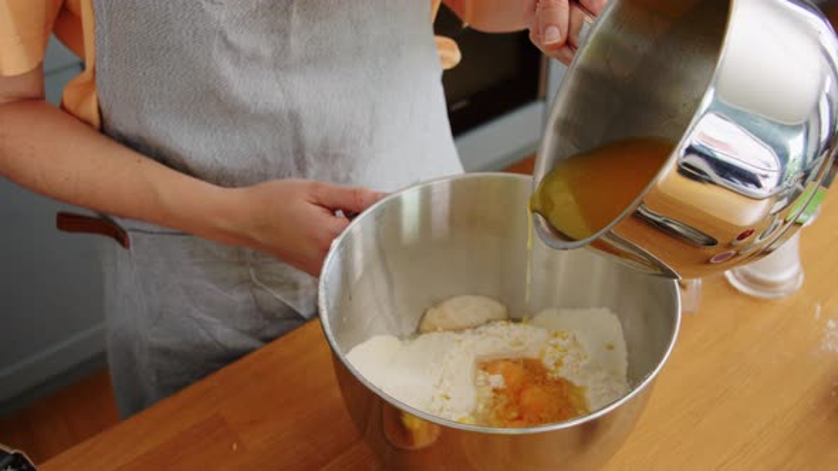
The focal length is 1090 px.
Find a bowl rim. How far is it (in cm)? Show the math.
Location: (448, 422)
Endpoints: (323, 266), (638, 393)
Apparent size = √((638 - 323)² + (393 - 266)²) = 340 px
True size ≈ 21.5 cm
Distance from the camera = focal length × true size / apparent size = 1090 × 21.5 / 340 = 68.9 cm
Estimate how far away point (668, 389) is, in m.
0.850
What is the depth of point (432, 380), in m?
0.843
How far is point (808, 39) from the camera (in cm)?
62.8
